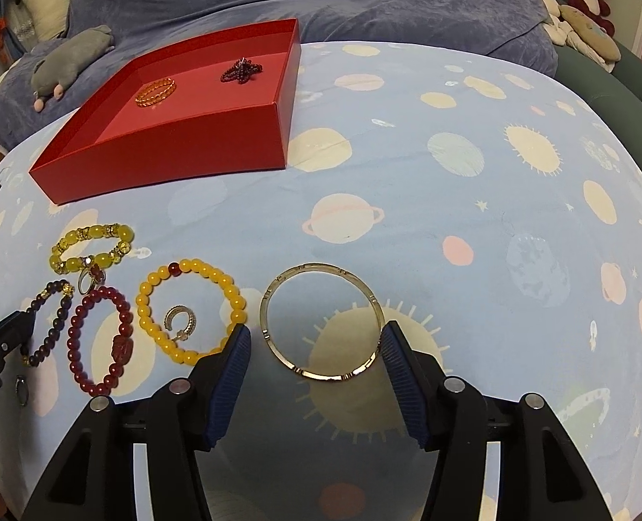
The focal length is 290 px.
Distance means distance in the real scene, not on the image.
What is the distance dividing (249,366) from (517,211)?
18.6cm

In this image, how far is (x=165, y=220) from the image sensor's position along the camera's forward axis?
0.17m

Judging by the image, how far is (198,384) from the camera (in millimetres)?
78

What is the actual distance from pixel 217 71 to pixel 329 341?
13.31 inches

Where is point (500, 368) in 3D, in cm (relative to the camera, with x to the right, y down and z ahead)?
(8.8, 5.3, 11.4)

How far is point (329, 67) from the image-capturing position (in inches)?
10.36

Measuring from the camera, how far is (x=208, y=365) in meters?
0.09

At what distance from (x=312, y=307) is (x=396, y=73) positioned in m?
0.26

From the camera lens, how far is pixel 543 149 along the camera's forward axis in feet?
0.63

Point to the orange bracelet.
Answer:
[191, 311]

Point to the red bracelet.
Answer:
(102, 341)

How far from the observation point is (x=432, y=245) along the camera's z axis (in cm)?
14.9

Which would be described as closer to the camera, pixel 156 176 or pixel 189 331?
pixel 189 331

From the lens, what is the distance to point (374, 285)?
0.14 m

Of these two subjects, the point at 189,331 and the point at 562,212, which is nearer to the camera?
the point at 189,331

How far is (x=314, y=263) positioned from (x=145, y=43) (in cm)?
114.3

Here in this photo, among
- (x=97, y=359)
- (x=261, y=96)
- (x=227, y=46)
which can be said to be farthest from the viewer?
(x=227, y=46)

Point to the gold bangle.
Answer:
[321,321]

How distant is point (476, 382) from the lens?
113mm

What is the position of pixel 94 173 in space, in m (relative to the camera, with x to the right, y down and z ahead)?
(-0.174, -0.067, 0.165)
